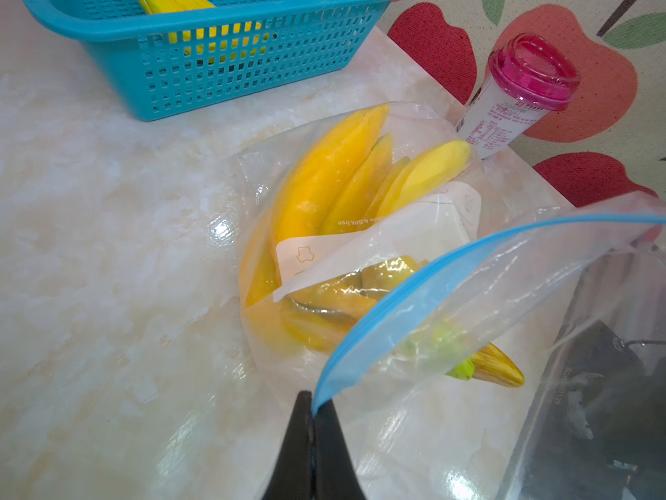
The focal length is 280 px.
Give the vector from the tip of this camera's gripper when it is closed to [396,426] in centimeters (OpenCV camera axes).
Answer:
(5.6, 8.2, 13.2)

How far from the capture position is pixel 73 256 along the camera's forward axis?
0.199m

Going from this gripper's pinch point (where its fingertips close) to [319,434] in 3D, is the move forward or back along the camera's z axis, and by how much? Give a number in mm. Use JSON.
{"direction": "back", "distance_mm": 22}

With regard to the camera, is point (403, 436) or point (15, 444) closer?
point (15, 444)

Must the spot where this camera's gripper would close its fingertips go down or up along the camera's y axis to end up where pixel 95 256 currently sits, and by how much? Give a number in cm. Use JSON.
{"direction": "up", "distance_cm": 4.4}

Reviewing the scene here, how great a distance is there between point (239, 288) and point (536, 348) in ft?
0.984

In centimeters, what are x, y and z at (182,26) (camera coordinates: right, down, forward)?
(-10.5, -14.5, 18.5)

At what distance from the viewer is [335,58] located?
1.143 ft

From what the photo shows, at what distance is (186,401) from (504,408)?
267 mm

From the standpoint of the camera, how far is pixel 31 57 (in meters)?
0.249

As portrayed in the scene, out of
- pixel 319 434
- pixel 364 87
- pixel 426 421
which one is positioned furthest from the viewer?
pixel 364 87

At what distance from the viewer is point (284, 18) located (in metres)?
0.244

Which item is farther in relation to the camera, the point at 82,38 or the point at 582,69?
the point at 582,69

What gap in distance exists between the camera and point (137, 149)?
0.247 metres

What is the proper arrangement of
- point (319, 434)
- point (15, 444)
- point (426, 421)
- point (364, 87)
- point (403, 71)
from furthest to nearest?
1. point (403, 71)
2. point (364, 87)
3. point (426, 421)
4. point (15, 444)
5. point (319, 434)

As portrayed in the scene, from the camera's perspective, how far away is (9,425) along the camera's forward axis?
155 mm

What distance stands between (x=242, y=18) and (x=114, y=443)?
0.292 m

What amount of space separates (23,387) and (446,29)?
0.633 m

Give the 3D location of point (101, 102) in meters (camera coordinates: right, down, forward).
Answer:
(-0.225, -0.134, 0.254)

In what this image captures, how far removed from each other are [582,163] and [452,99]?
21.2cm

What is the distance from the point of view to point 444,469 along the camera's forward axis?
227 millimetres

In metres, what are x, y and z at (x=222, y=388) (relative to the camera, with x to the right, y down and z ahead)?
(-0.080, 0.094, 0.198)

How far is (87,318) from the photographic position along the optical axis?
0.187 m

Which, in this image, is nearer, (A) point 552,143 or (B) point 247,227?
(B) point 247,227

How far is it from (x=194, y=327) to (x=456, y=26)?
1.783 ft

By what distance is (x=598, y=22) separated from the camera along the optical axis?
35.7 cm

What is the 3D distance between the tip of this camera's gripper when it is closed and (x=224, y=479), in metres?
0.139
